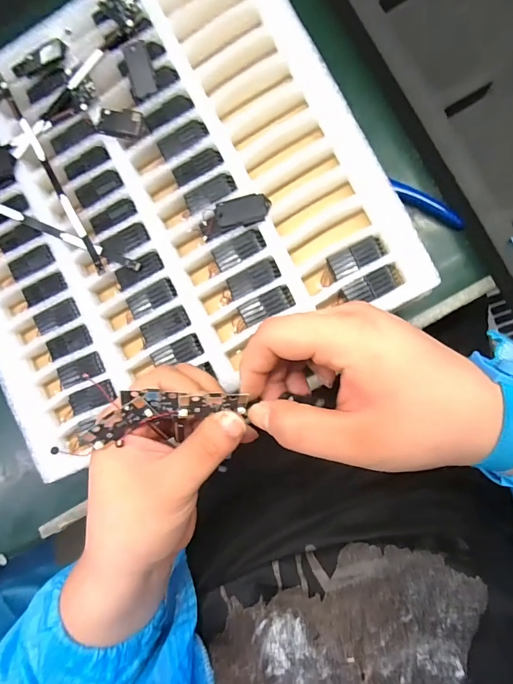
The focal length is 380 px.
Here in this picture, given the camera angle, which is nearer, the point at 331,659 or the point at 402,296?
the point at 331,659

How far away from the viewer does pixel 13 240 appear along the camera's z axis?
1.059 ft

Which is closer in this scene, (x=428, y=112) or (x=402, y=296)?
(x=402, y=296)

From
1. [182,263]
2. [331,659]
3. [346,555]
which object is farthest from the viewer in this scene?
[182,263]

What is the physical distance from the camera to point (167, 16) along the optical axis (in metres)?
0.308

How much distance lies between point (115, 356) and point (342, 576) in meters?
0.228

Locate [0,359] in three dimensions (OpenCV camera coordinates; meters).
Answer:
(-0.213, 0.015, 0.318)

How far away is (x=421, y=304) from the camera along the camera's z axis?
0.355 m

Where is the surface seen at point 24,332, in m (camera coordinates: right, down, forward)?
(-0.201, -0.008, 0.333)

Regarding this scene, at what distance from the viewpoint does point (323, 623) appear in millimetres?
237

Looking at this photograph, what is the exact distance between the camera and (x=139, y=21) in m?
0.306

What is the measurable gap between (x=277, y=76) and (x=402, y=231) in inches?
6.19

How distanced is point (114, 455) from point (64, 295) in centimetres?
16.3

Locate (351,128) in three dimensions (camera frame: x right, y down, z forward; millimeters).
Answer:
(70, -158, 282)

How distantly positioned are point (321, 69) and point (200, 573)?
0.407 m

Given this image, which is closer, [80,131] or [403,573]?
[403,573]

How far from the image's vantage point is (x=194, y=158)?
0.303 meters

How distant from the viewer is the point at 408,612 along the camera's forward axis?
0.715 feet

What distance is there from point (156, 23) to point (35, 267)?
21.8cm

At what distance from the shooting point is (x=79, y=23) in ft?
1.037

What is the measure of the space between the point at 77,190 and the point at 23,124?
0.068 m

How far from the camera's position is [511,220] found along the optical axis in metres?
0.319

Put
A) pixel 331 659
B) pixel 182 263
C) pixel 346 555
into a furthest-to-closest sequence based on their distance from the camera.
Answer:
1. pixel 182 263
2. pixel 346 555
3. pixel 331 659
